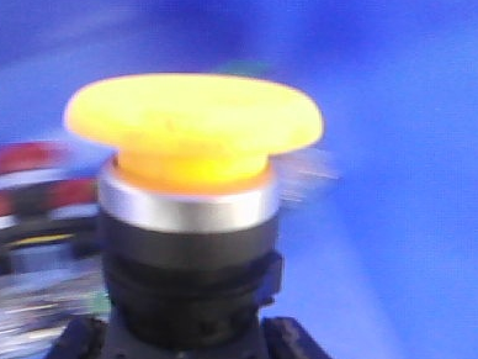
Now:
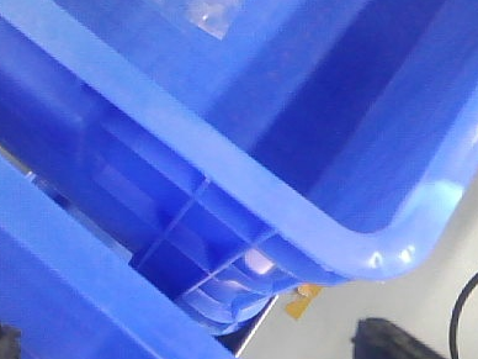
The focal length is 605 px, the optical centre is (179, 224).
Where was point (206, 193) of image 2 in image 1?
out of view
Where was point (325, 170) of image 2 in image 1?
out of view
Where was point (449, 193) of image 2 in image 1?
out of view
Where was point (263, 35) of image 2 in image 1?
out of view
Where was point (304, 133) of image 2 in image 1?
out of view
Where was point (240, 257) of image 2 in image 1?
out of view
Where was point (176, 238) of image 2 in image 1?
out of view
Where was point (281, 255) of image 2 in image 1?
out of view
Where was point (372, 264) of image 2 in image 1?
out of view
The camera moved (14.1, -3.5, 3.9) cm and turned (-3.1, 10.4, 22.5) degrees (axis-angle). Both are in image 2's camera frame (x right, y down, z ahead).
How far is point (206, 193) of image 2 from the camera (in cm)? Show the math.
In image 1: out of view, so can't triangulate
Depth by eye ≈ 21.1 cm
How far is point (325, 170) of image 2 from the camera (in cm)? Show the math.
In image 1: out of view, so can't triangulate
Depth by eye ≈ 40.8 cm
